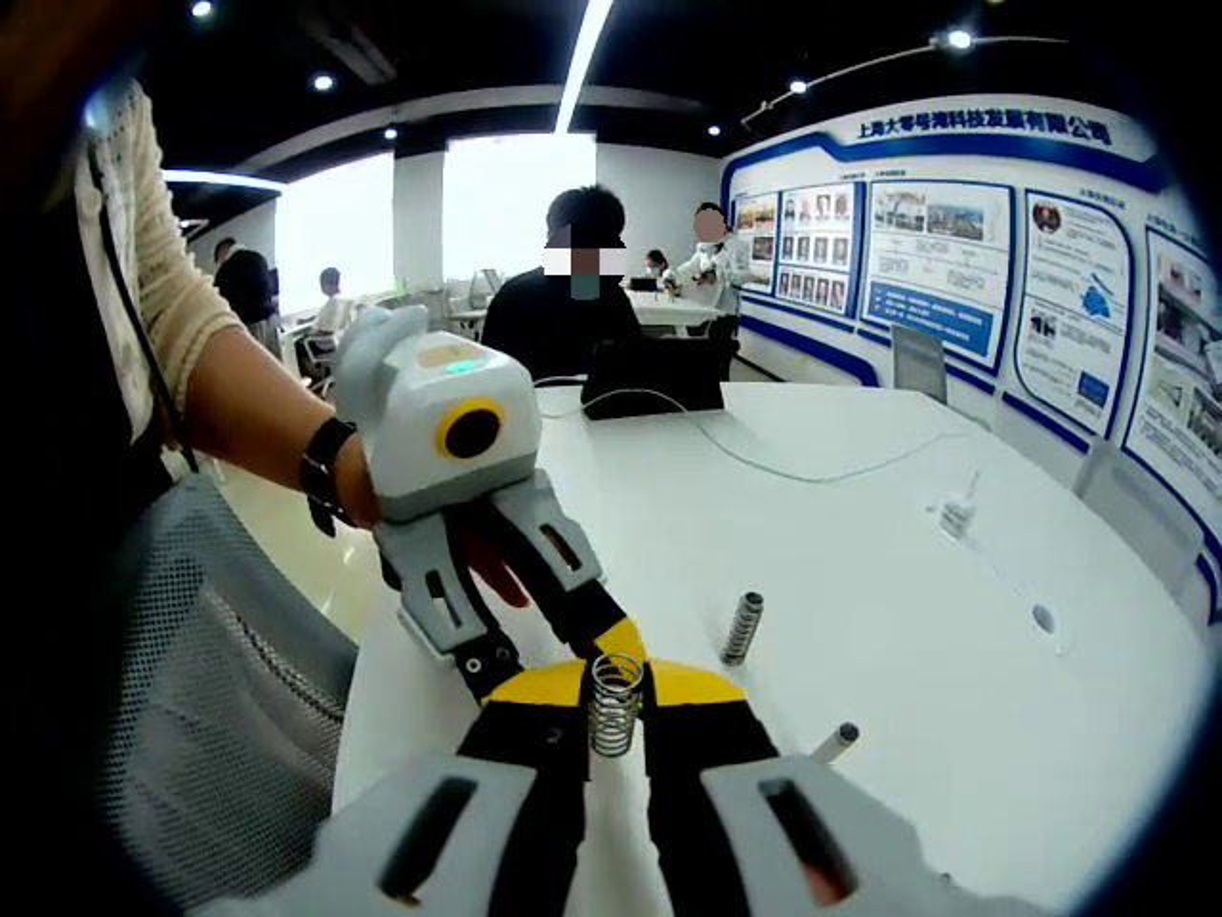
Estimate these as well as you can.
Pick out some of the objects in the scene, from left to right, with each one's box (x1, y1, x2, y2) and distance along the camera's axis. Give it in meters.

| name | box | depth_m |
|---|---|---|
| black wristwatch | [300, 416, 355, 537] | 0.181 |
| black laptop | [582, 338, 735, 420] | 0.593 |
| metal cylinder | [720, 592, 764, 667] | 0.207 |
| blue white poster board | [733, 193, 777, 292] | 3.264 |
| blue white poster board | [775, 183, 857, 315] | 2.607 |
| metal cylinder | [811, 722, 859, 764] | 0.129 |
| gray mesh chair | [892, 325, 947, 405] | 1.485 |
| white power adapter | [938, 470, 981, 541] | 0.326 |

